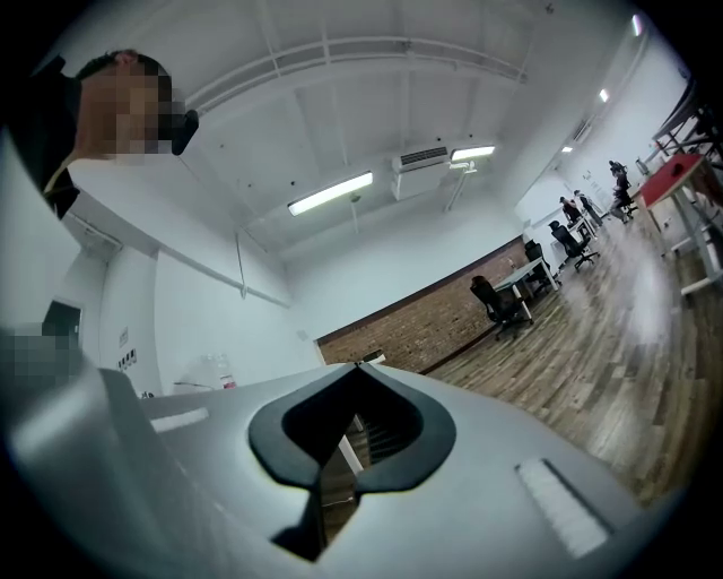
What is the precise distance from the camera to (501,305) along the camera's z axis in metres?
2.060

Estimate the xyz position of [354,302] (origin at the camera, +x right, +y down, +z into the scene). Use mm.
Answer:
(-118, 335, 2935)

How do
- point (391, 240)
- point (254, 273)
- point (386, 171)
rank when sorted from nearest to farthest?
point (254, 273) → point (386, 171) → point (391, 240)

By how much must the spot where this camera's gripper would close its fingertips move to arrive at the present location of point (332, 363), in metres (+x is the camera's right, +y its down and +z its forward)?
(-0.478, 1.330, 2.649)

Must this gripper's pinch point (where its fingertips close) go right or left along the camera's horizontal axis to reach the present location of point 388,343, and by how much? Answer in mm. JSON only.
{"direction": "right", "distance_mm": 468}

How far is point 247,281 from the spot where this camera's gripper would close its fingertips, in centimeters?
218.0

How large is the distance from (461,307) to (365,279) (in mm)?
1843

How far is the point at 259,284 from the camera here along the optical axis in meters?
2.066

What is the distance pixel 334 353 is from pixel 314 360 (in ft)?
1.234

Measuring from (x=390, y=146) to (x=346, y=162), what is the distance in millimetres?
736

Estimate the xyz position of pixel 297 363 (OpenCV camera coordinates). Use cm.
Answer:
(-88.4, 112.6, 218.1)

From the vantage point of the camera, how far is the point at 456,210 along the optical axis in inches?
132.22

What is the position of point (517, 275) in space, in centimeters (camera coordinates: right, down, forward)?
(259.9, -12.8, 223.9)

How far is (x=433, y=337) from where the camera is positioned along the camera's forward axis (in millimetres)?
2755

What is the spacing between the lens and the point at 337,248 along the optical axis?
10.722ft

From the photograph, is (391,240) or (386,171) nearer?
(386,171)

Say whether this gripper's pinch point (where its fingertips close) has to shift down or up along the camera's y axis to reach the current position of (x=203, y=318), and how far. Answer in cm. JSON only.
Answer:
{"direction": "down", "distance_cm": 22.5}

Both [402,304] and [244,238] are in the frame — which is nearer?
[244,238]

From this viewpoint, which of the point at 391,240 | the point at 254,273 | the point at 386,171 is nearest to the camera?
the point at 254,273

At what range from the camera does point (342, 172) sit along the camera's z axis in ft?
7.556

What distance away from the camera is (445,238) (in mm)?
3175

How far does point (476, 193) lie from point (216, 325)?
5353 millimetres

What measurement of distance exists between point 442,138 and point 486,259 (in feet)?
8.045

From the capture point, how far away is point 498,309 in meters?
2.083

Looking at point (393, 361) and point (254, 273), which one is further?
point (393, 361)

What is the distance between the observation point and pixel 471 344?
8.657 ft

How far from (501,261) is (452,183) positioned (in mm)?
1952
